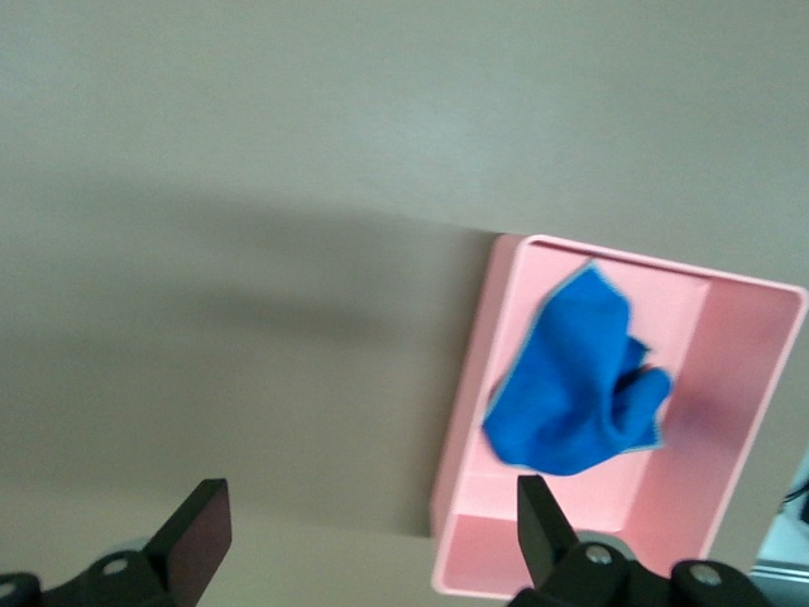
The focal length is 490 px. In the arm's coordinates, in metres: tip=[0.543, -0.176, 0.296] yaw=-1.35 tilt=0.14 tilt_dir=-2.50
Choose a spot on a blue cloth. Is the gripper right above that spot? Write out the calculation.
Blue cloth: pixel (569, 381)
Where the gripper would land: (373, 290)
Error right in the picture ≈ 0.179 m
Error up in the picture ≈ -0.083 m
Picture right, in the arm's axes = (cos(yaw), sin(yaw)) = (cos(-1.35), sin(-1.35)) = (0.219, -0.976)
Picture up, in the arm's axes = (-sin(yaw), cos(yaw)) = (0.976, 0.219)
Move = error right × picture right + error up × picture up = 0.179 × (0.219, -0.976) + (-0.083) × (0.976, 0.219) = (-0.042, -0.193) m
New position = tip + move = (0.543, -0.176) + (-0.042, -0.193) = (0.501, -0.369) m
Length of the move = √((-0.042)² + (-0.193)²) = 0.198 m
Lined up (within 0.02 m)? 0.198 ≥ 0.02, so no
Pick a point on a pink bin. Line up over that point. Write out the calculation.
Pink bin: pixel (733, 419)
Where the gripper would land: (373, 290)
Error right in the picture ≈ 0.317 m
Error up in the picture ≈ -0.109 m
Picture right, in the arm's axes = (cos(yaw), sin(yaw)) = (cos(-1.35), sin(-1.35)) = (0.219, -0.976)
Picture up, in the arm's axes = (-sin(yaw), cos(yaw)) = (0.976, 0.219)
Move = error right × picture right + error up × picture up = 0.317 × (0.219, -0.976) + (-0.109) × (0.976, 0.219) = (-0.037, -0.333) m
New position = tip + move = (0.543, -0.176) + (-0.037, -0.333) = (0.506, -0.509) m
Length of the move = √((-0.037)² + (-0.333)²) = 0.335 m
Lined up already (within 0.02 m)? 0.335 ≥ 0.02, so no
